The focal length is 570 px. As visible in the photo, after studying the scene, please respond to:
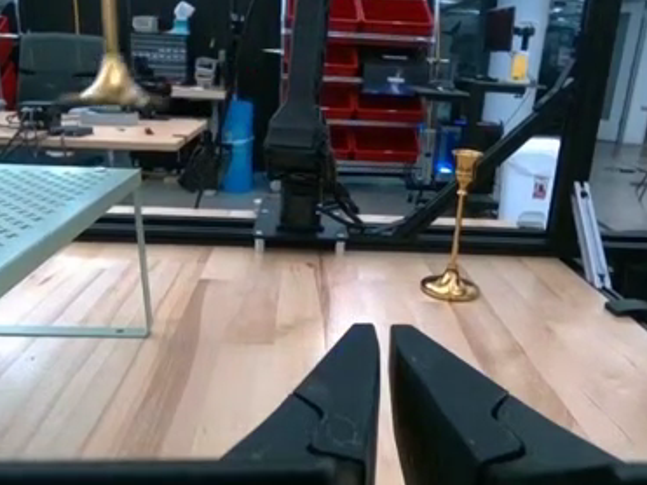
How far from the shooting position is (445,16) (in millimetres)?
3684

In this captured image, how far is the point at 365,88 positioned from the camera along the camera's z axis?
10.658 feet

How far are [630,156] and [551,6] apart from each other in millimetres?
1133

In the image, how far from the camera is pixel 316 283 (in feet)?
2.132

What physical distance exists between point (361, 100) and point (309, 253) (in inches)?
110.53

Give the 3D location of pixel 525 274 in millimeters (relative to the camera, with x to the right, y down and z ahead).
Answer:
(257, 41, 712)

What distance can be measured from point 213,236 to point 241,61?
2797 mm

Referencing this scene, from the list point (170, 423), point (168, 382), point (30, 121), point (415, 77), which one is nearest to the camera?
point (170, 423)

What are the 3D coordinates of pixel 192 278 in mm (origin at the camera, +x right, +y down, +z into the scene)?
(-148, 41, 644)

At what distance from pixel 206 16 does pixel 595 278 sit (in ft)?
10.168

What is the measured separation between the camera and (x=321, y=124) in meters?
0.704

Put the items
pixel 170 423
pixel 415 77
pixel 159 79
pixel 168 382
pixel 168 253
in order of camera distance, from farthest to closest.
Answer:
pixel 415 77, pixel 159 79, pixel 168 253, pixel 168 382, pixel 170 423

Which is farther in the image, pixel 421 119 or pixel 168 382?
pixel 421 119

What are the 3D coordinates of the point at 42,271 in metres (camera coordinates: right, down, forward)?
(-0.318, 0.033, 0.642)

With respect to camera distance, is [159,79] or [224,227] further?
[159,79]

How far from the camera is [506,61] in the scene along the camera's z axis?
135.58 inches

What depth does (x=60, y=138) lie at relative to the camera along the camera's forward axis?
1960 mm

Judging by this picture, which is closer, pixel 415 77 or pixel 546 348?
pixel 546 348

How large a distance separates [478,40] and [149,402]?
12.418 ft

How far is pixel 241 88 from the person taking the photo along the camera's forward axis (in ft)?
11.021

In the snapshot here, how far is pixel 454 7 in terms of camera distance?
3681mm

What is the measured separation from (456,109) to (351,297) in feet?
10.482

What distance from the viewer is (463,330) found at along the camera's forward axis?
1.806 feet
